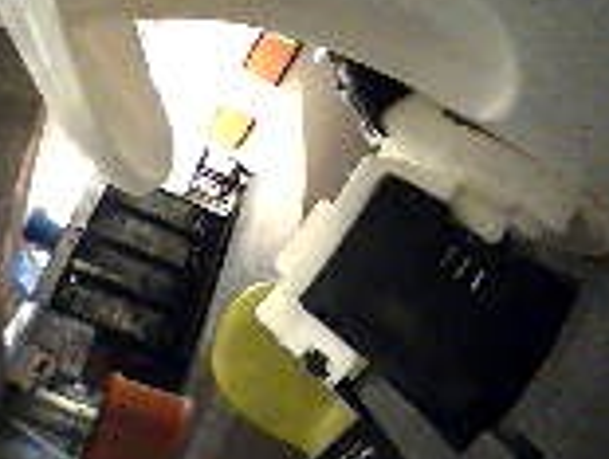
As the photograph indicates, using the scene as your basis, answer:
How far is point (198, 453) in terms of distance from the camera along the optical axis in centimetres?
200.5

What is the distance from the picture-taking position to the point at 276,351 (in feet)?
2.505

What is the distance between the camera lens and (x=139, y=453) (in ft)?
6.358

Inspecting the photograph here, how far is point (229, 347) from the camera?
2.455 ft

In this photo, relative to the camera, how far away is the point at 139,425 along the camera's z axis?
1987 mm

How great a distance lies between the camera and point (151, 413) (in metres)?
2.100

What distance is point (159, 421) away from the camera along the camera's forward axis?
6.923 ft
